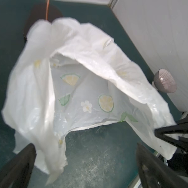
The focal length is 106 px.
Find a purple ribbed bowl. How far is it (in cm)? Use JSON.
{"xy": [164, 80], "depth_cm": 49.8}
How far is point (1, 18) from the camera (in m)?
0.339
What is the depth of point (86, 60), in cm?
14.2
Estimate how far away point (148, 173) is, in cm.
8.0
